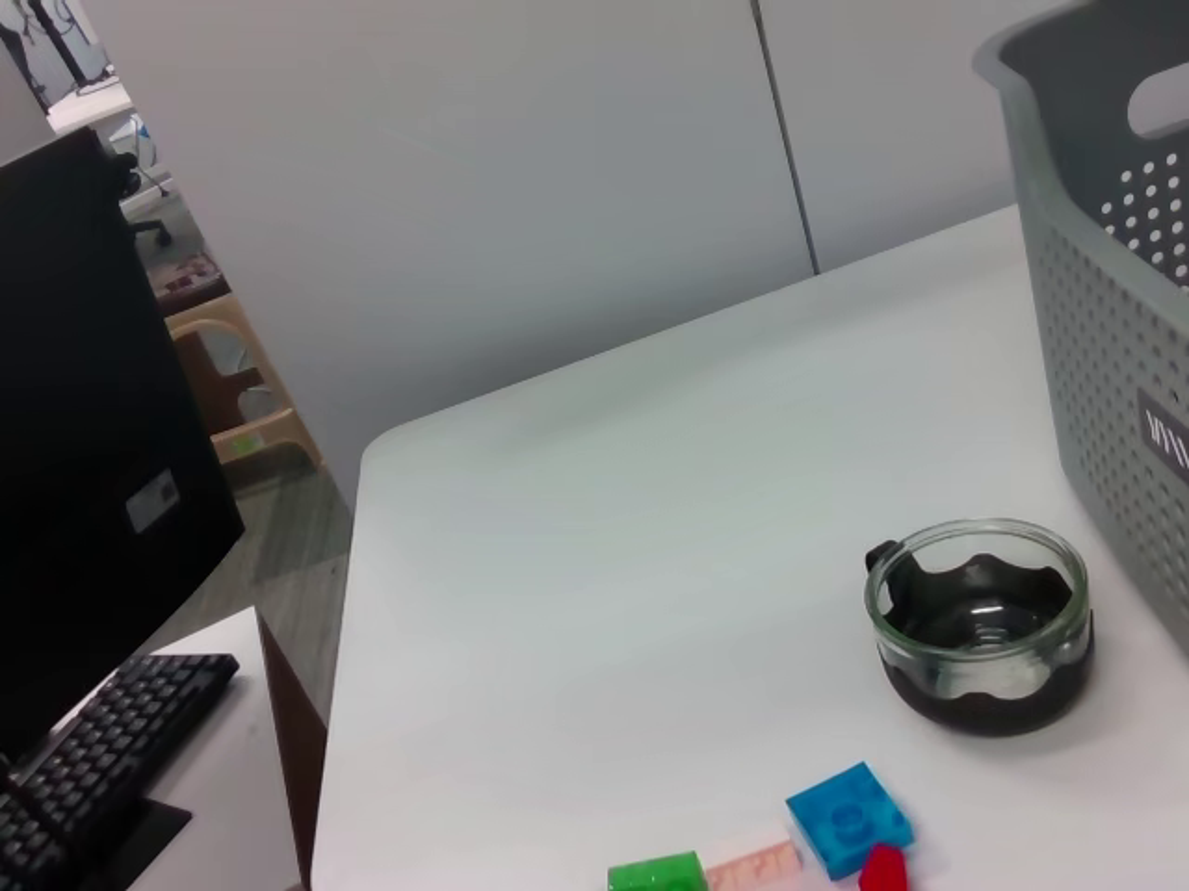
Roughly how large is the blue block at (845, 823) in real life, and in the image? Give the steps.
Physical size ≈ 3.2 cm
Edge pixels: (808, 842), (893, 800)
Size in pixels = √((893 - 808)² + (842 - 800)²) = 95 px
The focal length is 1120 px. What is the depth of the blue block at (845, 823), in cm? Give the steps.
Depth = focal length · physical size / size in pixels = 1120 · 3.2 / 95 = 37.7 cm
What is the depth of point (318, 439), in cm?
86.2
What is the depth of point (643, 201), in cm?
77.8
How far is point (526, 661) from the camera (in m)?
0.523
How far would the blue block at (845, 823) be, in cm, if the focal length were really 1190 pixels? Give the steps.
Depth = focal length · physical size / size in pixels = 1190 · 3.2 / 95 = 40.1 cm
